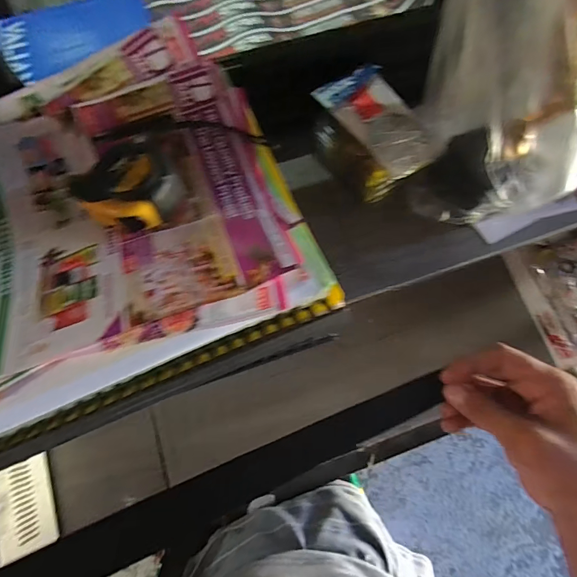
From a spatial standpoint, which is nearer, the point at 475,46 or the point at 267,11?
the point at 475,46

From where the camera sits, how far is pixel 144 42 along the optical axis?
300 millimetres

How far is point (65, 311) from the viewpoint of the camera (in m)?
0.251

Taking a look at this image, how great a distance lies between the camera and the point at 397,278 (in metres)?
0.380

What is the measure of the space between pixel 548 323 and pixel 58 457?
0.844 m

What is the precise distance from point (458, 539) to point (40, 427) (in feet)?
4.811

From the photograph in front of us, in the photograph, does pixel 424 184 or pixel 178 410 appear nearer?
pixel 424 184

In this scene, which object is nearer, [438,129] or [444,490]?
[438,129]

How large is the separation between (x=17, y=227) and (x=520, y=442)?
16.01 inches

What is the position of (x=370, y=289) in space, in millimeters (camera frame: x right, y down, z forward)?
(81, 0, 372)

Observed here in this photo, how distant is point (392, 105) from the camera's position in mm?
373

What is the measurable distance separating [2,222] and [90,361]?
0.152 meters

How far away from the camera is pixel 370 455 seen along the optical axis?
2.024ft

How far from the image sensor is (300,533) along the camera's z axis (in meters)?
0.469

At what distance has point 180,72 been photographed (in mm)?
312

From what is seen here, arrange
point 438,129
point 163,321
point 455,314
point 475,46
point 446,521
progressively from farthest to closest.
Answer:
point 446,521, point 455,314, point 438,129, point 475,46, point 163,321

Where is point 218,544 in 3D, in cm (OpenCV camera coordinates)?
(-9.8, 36.0, 53.9)

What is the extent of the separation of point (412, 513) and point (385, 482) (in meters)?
0.132

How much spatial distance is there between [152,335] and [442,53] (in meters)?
0.334

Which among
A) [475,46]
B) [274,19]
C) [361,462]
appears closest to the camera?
[475,46]

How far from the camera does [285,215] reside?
28.6 cm

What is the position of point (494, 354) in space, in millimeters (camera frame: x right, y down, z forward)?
(162, 52, 295)

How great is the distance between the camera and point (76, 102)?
305 mm
